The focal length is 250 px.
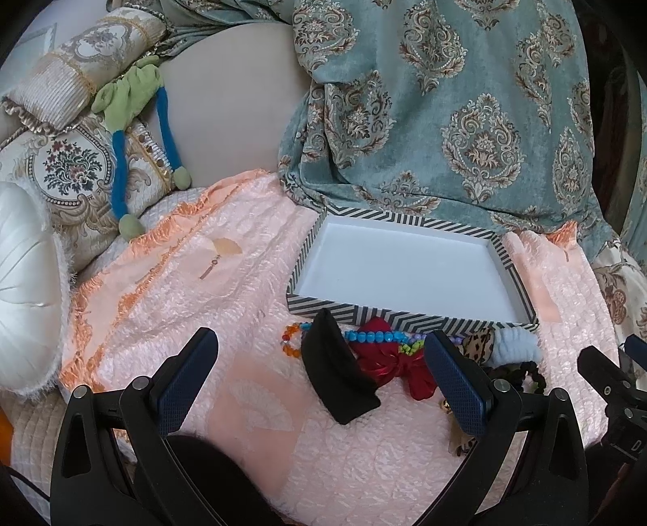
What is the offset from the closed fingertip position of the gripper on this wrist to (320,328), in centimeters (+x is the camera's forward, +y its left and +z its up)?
(9.9, 0.0, -2.4)

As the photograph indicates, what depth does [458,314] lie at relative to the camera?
0.952 ft

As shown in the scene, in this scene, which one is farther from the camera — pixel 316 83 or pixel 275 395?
pixel 316 83

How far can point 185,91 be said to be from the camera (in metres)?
0.535

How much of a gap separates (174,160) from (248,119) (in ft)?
0.942

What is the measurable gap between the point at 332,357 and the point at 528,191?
579 mm

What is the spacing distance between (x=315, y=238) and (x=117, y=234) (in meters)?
0.507

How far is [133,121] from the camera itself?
0.523 meters

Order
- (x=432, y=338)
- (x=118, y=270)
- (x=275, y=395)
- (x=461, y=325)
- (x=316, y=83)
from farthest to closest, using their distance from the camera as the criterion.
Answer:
(x=316, y=83) > (x=118, y=270) > (x=461, y=325) > (x=275, y=395) > (x=432, y=338)

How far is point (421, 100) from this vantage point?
424 mm

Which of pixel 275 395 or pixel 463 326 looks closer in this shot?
pixel 275 395

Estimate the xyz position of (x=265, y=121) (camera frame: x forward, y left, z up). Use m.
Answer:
(0.561, 0.143, 0.374)

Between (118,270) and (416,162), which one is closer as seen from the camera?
(118,270)

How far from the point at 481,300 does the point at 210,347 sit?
1.154 feet

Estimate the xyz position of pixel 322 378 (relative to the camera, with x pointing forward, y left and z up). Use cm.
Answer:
(20.9, -0.2, -10.2)

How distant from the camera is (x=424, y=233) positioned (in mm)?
426

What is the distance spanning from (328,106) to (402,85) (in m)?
0.164

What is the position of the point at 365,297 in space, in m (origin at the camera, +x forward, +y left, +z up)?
(0.318, -0.059, -0.041)

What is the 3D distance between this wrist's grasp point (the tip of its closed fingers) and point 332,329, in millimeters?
107

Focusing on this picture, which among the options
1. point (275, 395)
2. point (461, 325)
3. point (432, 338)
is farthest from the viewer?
point (461, 325)

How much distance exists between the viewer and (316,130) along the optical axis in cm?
48.1

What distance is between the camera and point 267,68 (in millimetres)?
474

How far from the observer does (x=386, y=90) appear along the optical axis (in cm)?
43.0

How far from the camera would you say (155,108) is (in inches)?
21.72

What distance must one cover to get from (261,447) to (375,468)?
106 mm

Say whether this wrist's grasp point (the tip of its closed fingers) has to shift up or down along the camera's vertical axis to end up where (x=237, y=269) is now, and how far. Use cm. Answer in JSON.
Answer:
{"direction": "up", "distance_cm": 2.9}

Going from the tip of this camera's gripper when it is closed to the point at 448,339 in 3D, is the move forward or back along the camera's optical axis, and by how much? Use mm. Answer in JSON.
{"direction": "back", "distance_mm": 39}
